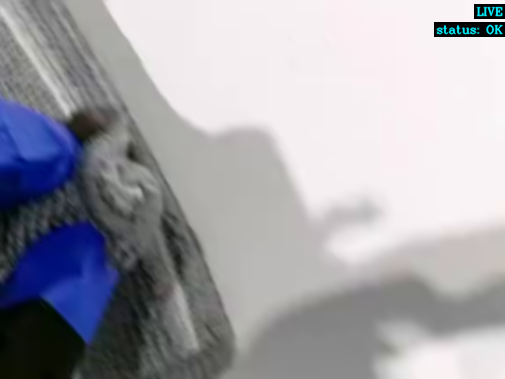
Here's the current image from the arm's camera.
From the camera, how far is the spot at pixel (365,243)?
15.0 centimetres from the camera.
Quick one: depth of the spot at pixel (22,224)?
About 13.6 centimetres.
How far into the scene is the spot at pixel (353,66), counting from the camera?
The camera is 14.2 centimetres from the spot at pixel (353,66).
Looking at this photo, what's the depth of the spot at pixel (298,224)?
Depth: 15.4 centimetres.
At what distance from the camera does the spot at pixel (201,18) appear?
It's about 14.9 centimetres away.
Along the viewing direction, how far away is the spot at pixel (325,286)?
The spot at pixel (325,286) sits about 15.6 centimetres away.
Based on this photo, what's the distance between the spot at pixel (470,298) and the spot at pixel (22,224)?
They're about 7.9 centimetres apart.
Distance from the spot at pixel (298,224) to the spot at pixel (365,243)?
Just about 1.3 centimetres.
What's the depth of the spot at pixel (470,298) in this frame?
I'd estimate 14.7 centimetres.
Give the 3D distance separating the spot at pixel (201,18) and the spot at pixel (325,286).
It's about 5.6 centimetres.
